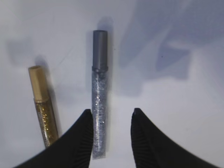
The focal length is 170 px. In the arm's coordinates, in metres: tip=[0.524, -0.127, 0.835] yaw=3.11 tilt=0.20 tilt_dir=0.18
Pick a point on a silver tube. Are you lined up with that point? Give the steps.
Silver tube: pixel (98, 101)
Going straight down, the gripper lands at: (119, 84)
Offset right in the picture ≈ -0.018 m
Offset up in the picture ≈ -0.014 m
Picture right, in the arm's axes = (cos(yaw), sin(yaw)) = (cos(3.11), sin(3.11)) = (-1.000, 0.032)
Picture up, in the arm's axes = (-sin(yaw), cos(yaw)) = (-0.032, -1.000)
Move = offset right × picture right + offset up × picture up = -0.018 × (-1.000, 0.032) + (-0.014) × (-0.032, -1.000) = (0.018, 0.013) m
Target = tip + move = (0.524, -0.127) + (0.018, 0.013) = (0.542, -0.114) m
Distance to move = √(0.018² + 0.013²) = 0.022 m
Lined up (within 0.02 m)? 0.022 ≥ 0.02, so no
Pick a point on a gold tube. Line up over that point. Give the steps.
Gold tube: pixel (43, 109)
Going straight down, the gripper lands at: (119, 84)
Offset right in the picture ≈ -0.071 m
Offset up in the picture ≈ -0.024 m
Picture right, in the arm's axes = (cos(yaw), sin(yaw)) = (cos(3.11), sin(3.11)) = (-1.000, 0.032)
Picture up, in the arm's axes = (-sin(yaw), cos(yaw)) = (-0.032, -1.000)
Move = offset right × picture right + offset up × picture up = -0.071 × (-1.000, 0.032) + (-0.024) × (-0.032, -1.000) = (0.072, 0.022) m
Target = tip + move = (0.524, -0.127) + (0.072, 0.022) = (0.596, -0.105) m
Distance to move = √(0.072² + 0.022²) = 0.075 m
Lined up to begin with (within 0.02 m)? 0.075 ≥ 0.02, so no
